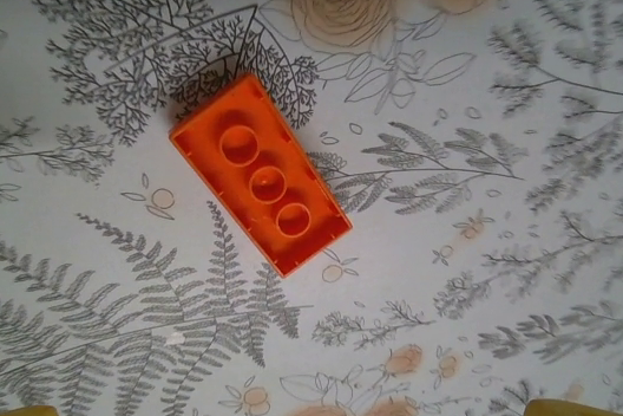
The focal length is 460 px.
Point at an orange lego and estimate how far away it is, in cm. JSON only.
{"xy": [237, 142], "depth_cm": 14.5}
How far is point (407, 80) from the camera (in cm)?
16.1
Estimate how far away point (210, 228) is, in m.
0.166
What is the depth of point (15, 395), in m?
0.175
